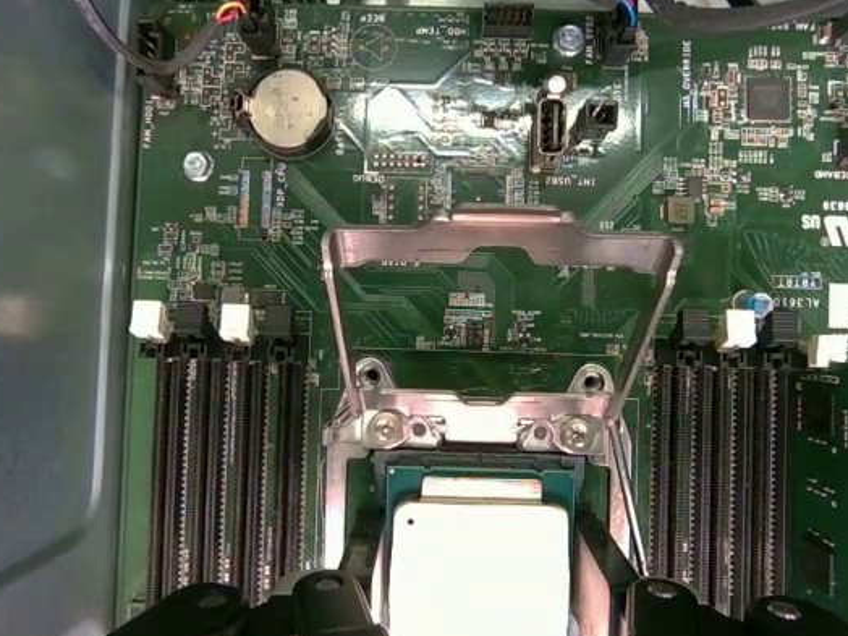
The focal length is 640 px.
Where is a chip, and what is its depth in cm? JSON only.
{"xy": [769, 94], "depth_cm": 16.4}
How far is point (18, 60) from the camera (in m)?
0.125
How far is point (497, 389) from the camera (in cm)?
16.2
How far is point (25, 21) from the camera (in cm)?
12.6
